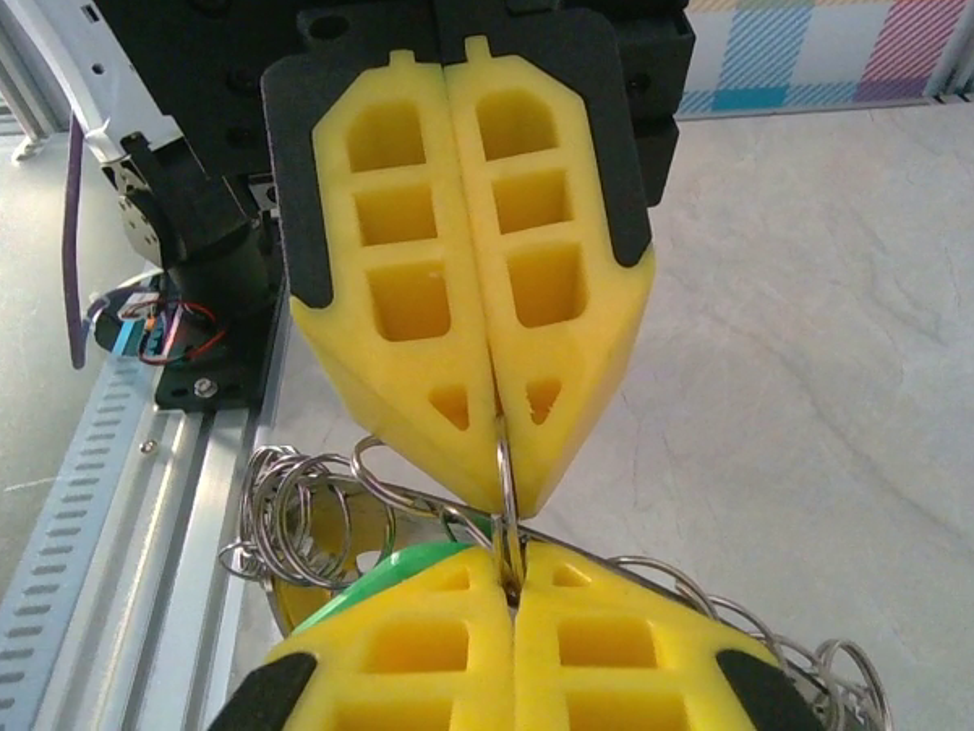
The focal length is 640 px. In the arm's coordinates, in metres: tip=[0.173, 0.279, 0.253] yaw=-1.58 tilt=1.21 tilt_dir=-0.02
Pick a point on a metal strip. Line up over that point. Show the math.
Metal strip: at (29, 626)
Where the gripper would land: (513, 584)
Error right in the image ≈ -0.244 m
Error up in the image ≈ 0.081 m, ignoring height (the point only appears below the landing spot because of the viewpoint)
Image right, in the arm's axes = (cos(yaw), sin(yaw)) = (cos(-1.58), sin(-1.58)) = (-0.009, -1.000)
Image up, in the arm's axes = (-sin(yaw), cos(yaw)) = (1.000, -0.009)
Move = error right × image right + error up × image up = -0.244 × (-0.009, -1.000) + 0.081 × (1.000, -0.009) = (0.083, 0.243) m
Goal = tip + move = (0.173, 0.279) + (0.083, 0.243) = (0.256, 0.522) m
Length of the move = √(0.083² + 0.243²) = 0.257 m
Lined up already (within 0.02 m)? 0.257 ≥ 0.02, so no
